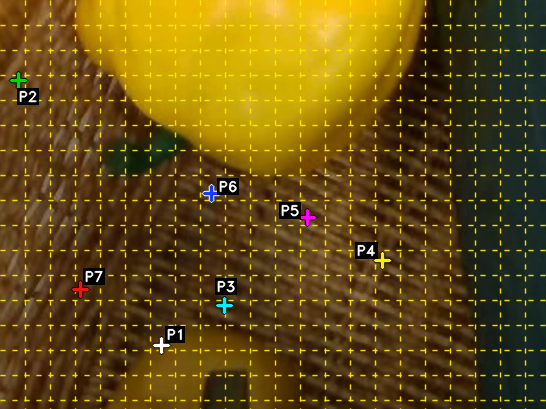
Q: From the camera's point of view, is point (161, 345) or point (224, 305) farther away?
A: It would be point (224, 305).
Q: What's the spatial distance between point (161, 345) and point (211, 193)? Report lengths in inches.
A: About 2.7 in apart.
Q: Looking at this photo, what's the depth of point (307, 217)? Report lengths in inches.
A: Close to 12.0 in.
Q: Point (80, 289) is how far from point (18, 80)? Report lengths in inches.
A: Somewhere around 2.3 in.
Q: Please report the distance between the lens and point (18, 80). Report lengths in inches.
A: Depth: 10.8 in.
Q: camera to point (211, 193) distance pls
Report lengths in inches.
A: 12.1 in from the camera.
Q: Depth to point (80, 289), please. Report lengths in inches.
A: That's 11.6 in.
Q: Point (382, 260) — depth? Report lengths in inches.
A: About 11.8 in from the camera.
